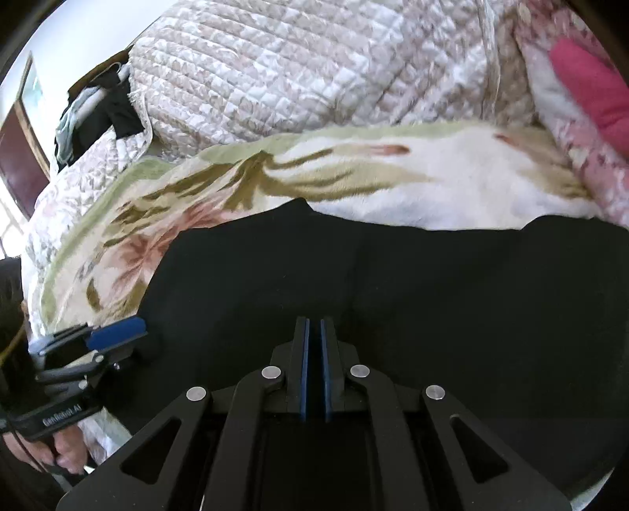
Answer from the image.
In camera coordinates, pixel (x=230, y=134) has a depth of forty-four centimetres.
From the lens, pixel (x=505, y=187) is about sixteen centimetres away.
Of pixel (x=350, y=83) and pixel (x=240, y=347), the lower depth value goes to pixel (x=240, y=347).
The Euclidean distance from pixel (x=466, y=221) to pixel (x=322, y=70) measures thirty-five centimetres.
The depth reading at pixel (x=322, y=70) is thirty-two centimetres.
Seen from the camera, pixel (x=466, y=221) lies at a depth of seventeen centimetres.
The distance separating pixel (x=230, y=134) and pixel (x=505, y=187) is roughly forty-nine centimetres.
